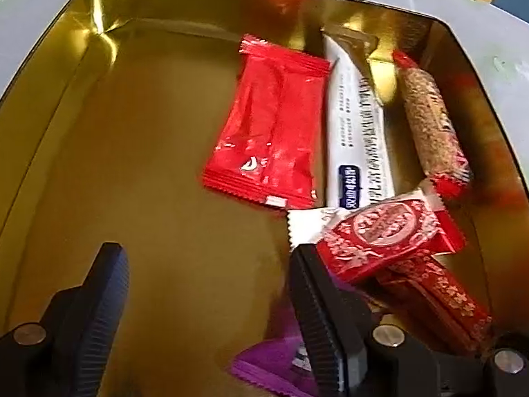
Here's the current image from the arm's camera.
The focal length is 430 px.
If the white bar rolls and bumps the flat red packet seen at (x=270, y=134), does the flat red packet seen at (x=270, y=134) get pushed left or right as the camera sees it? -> left
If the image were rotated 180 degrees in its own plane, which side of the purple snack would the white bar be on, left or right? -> left
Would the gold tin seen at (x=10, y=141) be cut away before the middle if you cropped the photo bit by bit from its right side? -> no
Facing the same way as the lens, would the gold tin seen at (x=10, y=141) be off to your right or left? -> left
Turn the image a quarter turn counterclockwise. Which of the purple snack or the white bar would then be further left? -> the white bar
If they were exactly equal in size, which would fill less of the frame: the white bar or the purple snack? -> the white bar
